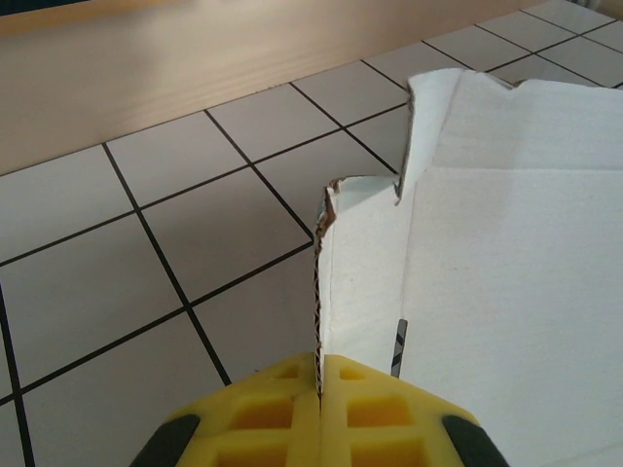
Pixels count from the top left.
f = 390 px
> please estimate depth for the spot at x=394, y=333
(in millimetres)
Depth: 115 millimetres.
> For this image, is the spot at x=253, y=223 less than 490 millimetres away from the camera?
Yes
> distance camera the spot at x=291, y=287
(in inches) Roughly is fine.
I'd estimate 10 inches.
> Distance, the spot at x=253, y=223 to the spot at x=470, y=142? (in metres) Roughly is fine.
Approximately 0.21 metres.
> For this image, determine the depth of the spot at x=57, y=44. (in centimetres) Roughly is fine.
I'd estimate 28 centimetres.
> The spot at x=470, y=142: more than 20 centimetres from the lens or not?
No
